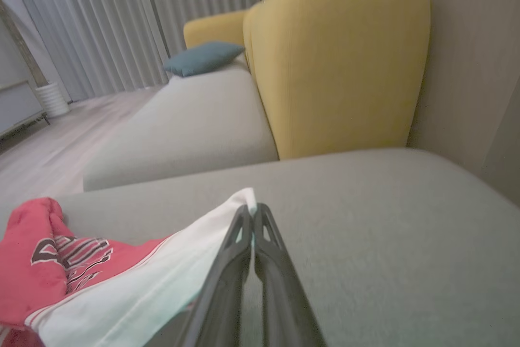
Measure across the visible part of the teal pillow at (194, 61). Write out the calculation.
Physical span: about 51.8 cm
Edges: (169, 71), (240, 45)
Span in pixels = sqrt((240 - 169)^2 + (71 - 45)^2) = 76 px
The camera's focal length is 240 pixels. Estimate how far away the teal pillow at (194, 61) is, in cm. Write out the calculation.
Depth = focal length * physical span / span in pixels = 240 * 51.8 / 76 = 163.6 cm
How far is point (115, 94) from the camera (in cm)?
346.3
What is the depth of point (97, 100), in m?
3.309
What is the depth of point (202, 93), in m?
1.054
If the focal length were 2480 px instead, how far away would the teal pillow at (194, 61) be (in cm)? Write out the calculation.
Depth = focal length * physical span / span in pixels = 2480 * 51.8 / 76 = 1690.3 cm
